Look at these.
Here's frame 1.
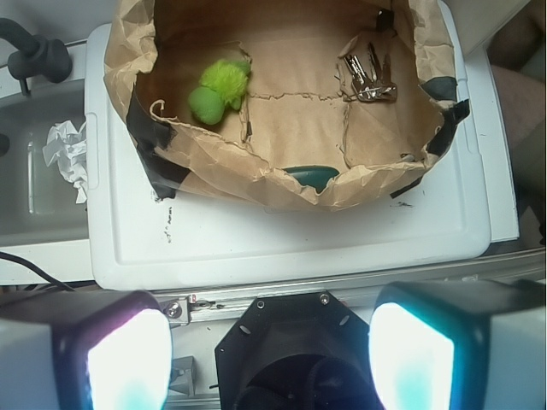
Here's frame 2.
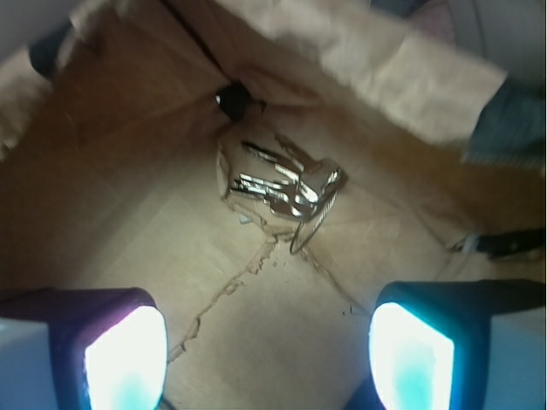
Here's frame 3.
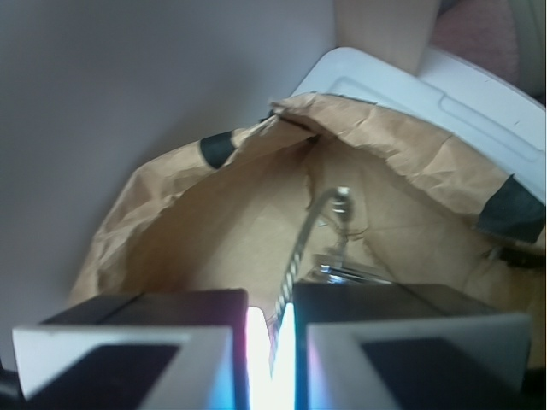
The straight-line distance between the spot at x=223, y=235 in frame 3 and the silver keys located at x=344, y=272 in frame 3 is 0.101 m.
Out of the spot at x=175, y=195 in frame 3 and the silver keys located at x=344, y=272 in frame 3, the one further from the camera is the silver keys located at x=344, y=272 in frame 3.
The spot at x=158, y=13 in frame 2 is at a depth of 0.078 m.
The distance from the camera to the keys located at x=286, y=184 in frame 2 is 0.168 m.
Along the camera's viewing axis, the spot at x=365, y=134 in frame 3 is 0.117 m out.
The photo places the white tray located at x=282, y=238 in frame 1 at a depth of 0.279 m.
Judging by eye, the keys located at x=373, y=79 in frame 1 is 0.287 m from the camera.
